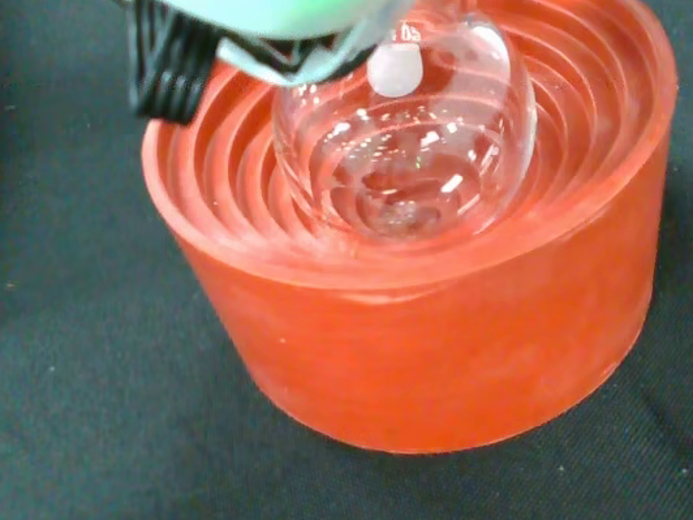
Checking: how far is the red ribbed stand at x=427, y=319 from my camera right now, in cm? No need to be exact. Say it as you would aloud.
Answer: twelve centimetres
Is point x=160, y=489 out past 7 centimetres from the camera? Answer yes or no.
Answer: yes
What distance is point x=288, y=114 from the camera at, in cm? No need to be exact. Say it as you would aloud.
Answer: fifteen centimetres
How much is the distance from point x=163, y=515 to the red ribbed stand at x=427, y=319, in cm? No need to be exact. Say it as you would aloud.
Answer: seven centimetres
Between point x=498, y=252 and point x=377, y=106, which is further from where the shot was taken?
Answer: point x=377, y=106
I want to know how far point x=160, y=489 is from point x=332, y=316. I need it in cm. No need to be exact. Say it as you would aloud.
Answer: six centimetres
